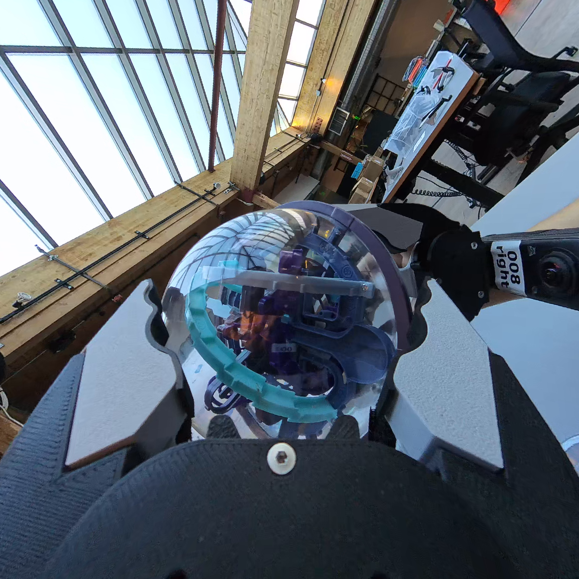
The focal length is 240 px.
Question: Please tell me the depth of the maze ball seen at x=282, y=325 as seen from the camera.
Answer: 0.13 m

Question: Estimate depth: the spot at pixel x=345, y=462.
Answer: 0.05 m

Question: Looking at this photo, what's the depth of the spot at pixel x=59, y=308?
Answer: 2.69 m

